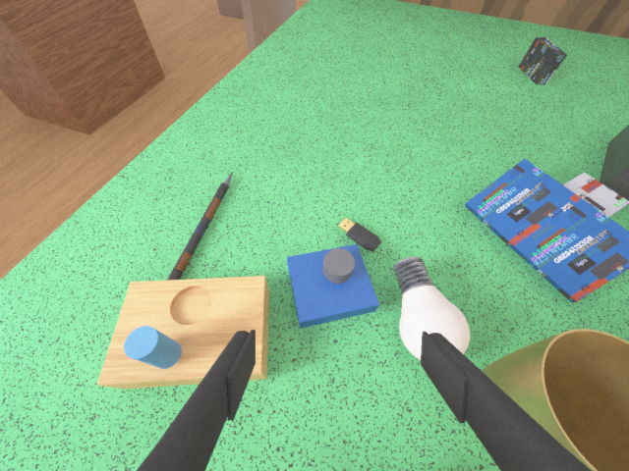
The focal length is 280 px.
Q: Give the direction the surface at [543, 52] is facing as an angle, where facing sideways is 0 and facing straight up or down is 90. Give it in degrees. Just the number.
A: 1
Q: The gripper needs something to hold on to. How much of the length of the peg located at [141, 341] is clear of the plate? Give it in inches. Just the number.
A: 1.4
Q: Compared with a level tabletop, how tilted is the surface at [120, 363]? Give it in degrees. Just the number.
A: 0
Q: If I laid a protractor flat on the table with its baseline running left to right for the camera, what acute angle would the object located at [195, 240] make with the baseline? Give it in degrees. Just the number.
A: 78
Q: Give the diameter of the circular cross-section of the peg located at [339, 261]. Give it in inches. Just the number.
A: 1.0
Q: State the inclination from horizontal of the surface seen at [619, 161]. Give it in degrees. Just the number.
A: 90
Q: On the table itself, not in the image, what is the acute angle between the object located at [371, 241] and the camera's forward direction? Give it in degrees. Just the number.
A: 52
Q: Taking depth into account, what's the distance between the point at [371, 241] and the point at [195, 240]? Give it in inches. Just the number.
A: 6.6
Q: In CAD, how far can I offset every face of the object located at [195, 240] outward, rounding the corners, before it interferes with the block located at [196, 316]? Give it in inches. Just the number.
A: 0.2
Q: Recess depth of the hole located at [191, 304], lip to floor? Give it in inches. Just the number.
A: 0.2
